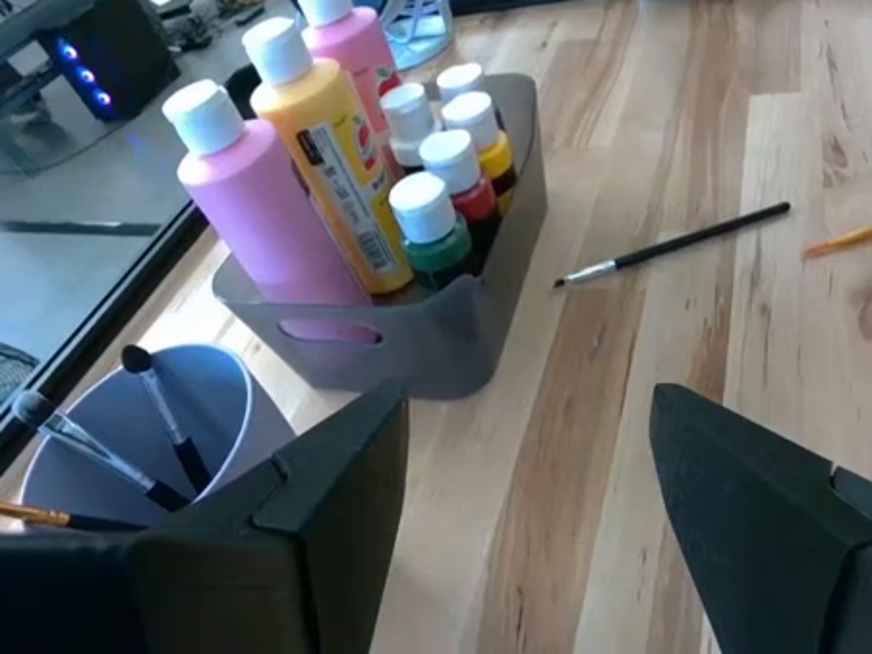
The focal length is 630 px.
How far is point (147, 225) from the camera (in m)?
2.417
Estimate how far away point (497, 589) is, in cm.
25.7
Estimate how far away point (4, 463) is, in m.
0.390
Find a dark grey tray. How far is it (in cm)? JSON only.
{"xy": [443, 327], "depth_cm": 28.6}
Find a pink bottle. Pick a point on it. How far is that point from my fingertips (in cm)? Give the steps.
Where the fingertips would meet: pixel (529, 420), depth ≈ 11.0 cm
Pink bottle: pixel (238, 177), depth ≈ 27.2 cm
Ahead = object depth - fingertip depth = 27.2 - 11.0 = 16.2 cm
Right of the fingertips ≈ -11.2 cm
Down from the fingertips ≈ -7.7 cm
Distance = sqrt(ahead^2 + right^2 + down^2) = sqrt(16.2^2 + (-11.2)^2 + (-7.7)^2) = 21.1 cm
